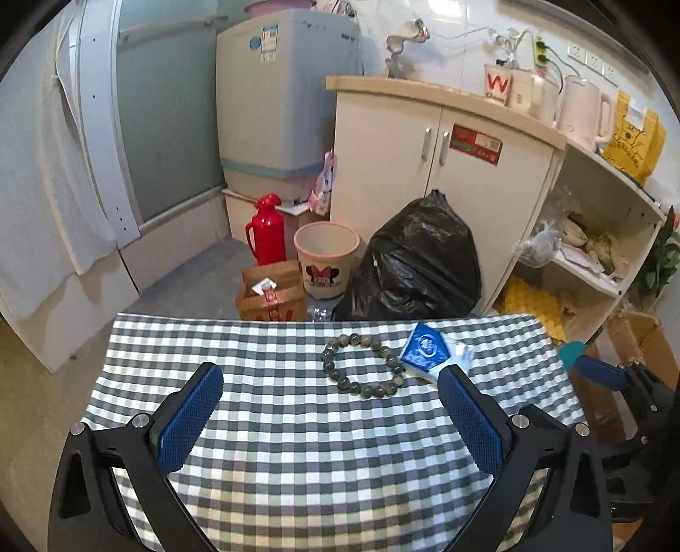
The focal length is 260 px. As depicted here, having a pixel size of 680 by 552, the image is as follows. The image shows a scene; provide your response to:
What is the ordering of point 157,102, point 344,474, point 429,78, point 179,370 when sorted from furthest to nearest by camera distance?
1. point 429,78
2. point 157,102
3. point 179,370
4. point 344,474

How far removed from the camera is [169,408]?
7.1 centimetres

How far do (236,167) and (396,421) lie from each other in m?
1.118

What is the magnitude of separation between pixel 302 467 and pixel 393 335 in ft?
0.552

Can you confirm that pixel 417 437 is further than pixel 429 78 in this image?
No

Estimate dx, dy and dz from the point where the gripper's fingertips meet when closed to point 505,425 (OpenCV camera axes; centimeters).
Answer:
(5.7, 0.8, -6.8)

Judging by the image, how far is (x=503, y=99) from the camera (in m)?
0.454

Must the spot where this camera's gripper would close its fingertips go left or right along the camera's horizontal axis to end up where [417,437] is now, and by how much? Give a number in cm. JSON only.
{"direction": "right", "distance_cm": 7.8}

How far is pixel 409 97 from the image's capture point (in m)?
0.575

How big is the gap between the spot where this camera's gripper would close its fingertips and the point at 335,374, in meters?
0.118

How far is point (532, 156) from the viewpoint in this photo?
469 millimetres

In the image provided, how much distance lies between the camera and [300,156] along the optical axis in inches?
33.55

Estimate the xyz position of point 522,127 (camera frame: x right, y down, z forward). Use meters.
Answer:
(0.492, -0.418, 0.431)

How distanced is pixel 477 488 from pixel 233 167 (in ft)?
4.062

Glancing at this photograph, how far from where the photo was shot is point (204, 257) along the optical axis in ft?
3.907

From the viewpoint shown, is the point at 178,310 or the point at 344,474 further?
the point at 178,310

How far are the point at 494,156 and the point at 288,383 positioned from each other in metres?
0.735

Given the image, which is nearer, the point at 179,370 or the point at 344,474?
the point at 344,474

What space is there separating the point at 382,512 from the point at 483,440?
0.150 meters

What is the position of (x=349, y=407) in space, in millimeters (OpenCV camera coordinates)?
(18, 105, 222)

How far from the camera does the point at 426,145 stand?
63.9 centimetres

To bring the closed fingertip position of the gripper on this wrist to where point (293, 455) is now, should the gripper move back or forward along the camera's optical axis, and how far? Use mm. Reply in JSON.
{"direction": "forward", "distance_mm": 52}

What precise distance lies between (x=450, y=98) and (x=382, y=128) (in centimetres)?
24.3

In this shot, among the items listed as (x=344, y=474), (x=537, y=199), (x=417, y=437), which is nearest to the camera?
(x=344, y=474)

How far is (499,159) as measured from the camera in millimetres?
539

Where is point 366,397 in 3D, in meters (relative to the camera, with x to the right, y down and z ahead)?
(0.034, 0.099, 0.229)

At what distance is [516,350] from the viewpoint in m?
0.260
